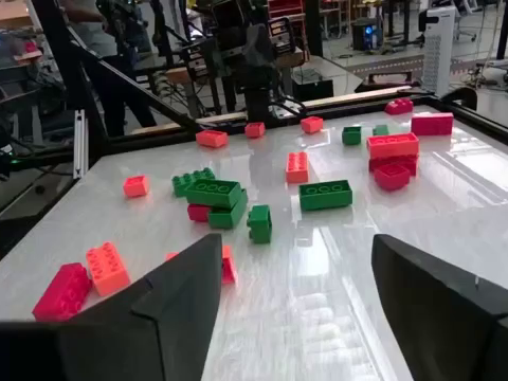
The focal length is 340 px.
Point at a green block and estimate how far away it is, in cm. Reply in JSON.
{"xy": [325, 195], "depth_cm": 42.5}
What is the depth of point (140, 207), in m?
0.509
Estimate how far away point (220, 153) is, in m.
0.662
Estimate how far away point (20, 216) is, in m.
2.530
